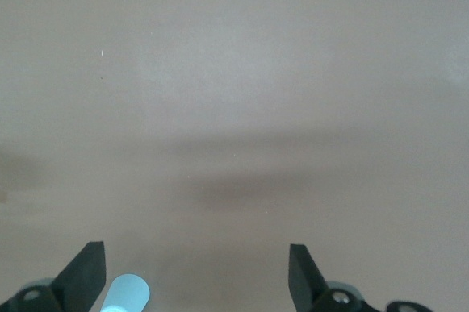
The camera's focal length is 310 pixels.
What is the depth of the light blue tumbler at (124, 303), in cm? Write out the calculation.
Actual size ≈ 6.4 cm
Edges: (106, 296), (140, 311)
Size in the image = √((140 - 106)² + (311 - 296)²) = 37 px
Depth = focal length × actual size / size in the image = 310 × 6.4 / 37 = 53.6 cm
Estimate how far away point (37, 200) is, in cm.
57.4
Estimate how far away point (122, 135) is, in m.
0.556
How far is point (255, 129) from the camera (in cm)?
55.0
